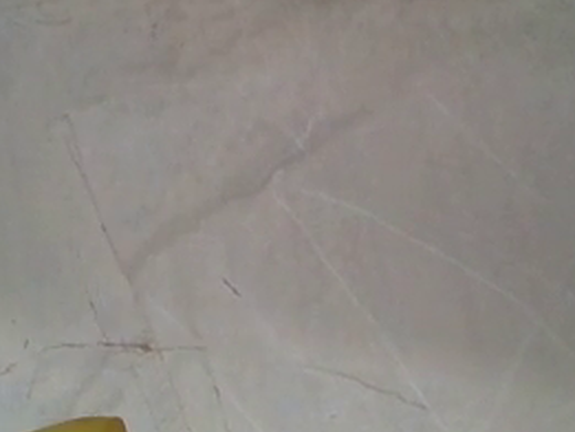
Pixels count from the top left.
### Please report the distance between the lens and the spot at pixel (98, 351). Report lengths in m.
0.196 metres

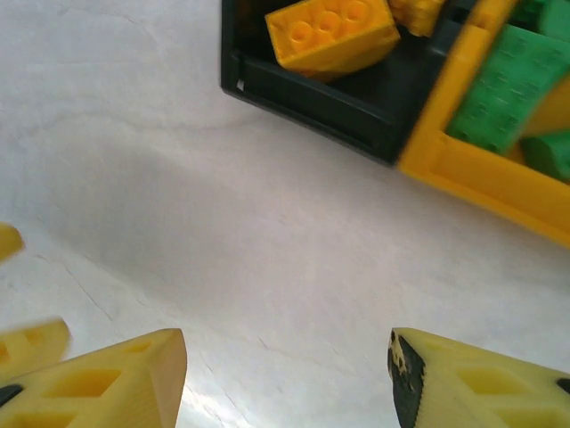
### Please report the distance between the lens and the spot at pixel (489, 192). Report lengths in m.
0.174 metres

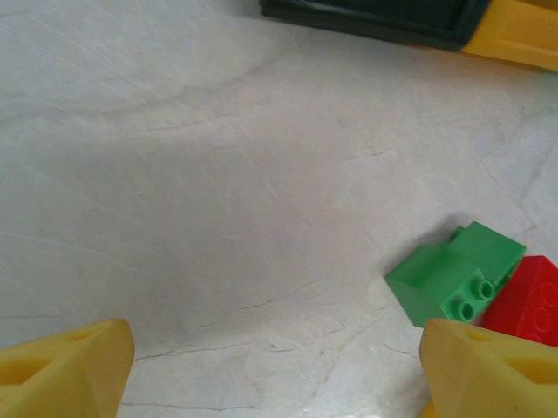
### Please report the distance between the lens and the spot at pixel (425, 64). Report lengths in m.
0.221 metres

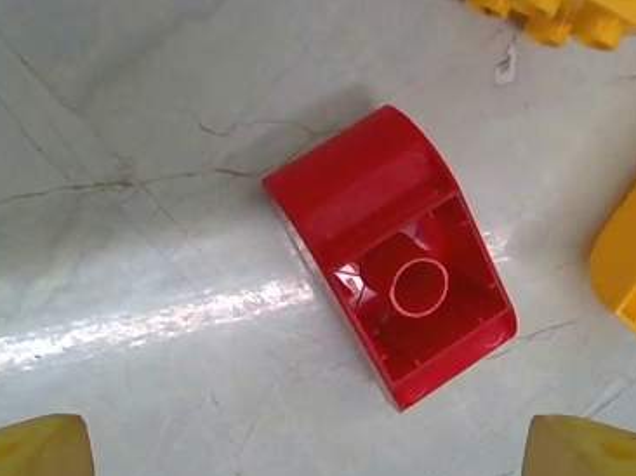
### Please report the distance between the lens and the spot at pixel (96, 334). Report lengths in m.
0.144 metres

